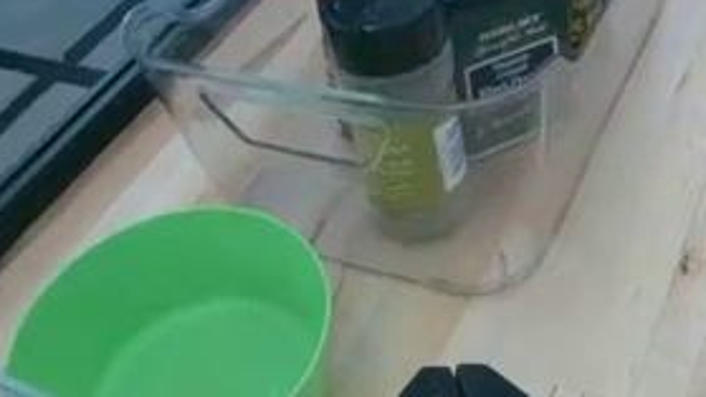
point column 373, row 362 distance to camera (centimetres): 31.7
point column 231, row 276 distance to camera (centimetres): 34.3
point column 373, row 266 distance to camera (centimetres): 35.1
